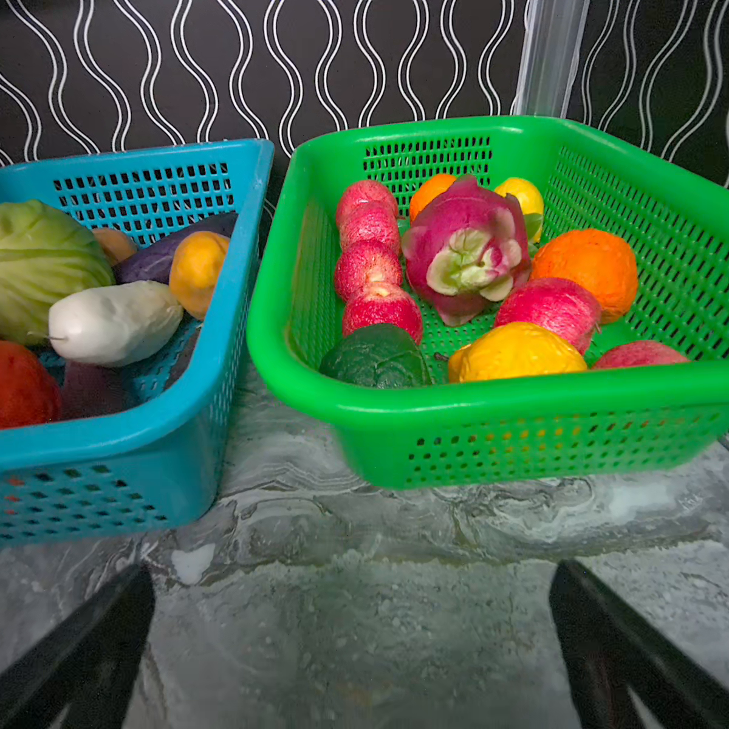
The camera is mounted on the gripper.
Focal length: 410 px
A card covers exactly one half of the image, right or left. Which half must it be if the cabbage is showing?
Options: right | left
right
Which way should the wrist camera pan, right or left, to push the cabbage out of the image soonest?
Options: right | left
right
